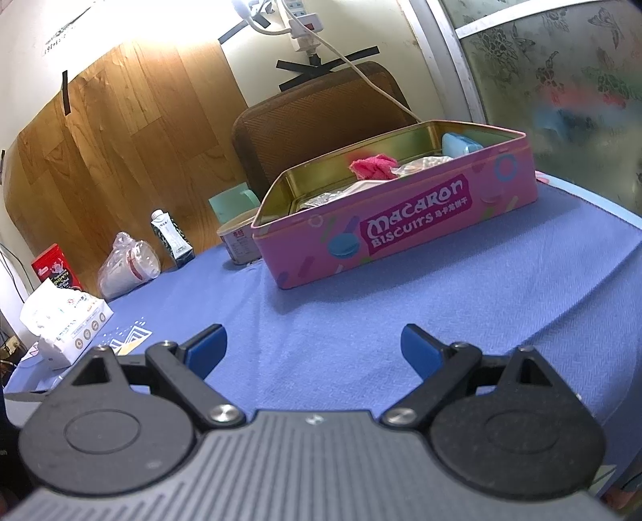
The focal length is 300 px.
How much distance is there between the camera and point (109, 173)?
0.559 meters

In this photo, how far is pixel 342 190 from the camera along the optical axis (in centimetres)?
51.7

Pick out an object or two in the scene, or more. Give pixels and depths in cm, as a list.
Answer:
- tissue pack [64, 321]: 35.9 cm
- small carton [171, 239]: 56.0 cm
- round can [237, 245]: 39.5 cm
- pink macaron biscuit tin [401, 233]: 25.8 cm
- pink fluffy cloth [373, 166]: 40.9 cm

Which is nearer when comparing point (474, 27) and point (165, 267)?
point (474, 27)

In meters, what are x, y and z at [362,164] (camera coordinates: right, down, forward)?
(0.072, -0.132, 0.408)

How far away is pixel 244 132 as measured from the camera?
0.546m

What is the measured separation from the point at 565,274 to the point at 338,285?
0.620 feet

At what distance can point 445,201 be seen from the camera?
0.796ft

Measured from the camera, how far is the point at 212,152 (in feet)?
1.895

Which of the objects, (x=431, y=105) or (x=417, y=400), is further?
(x=431, y=105)

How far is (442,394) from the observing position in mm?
62

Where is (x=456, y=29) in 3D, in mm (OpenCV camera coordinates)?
(294, -461, 423)

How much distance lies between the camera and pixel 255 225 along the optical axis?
11.16 inches

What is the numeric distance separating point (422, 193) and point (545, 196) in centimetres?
15.1

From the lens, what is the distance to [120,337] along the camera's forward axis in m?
0.357

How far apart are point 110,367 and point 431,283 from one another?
208mm

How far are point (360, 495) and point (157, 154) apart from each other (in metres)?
0.679

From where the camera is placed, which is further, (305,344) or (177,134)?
(177,134)
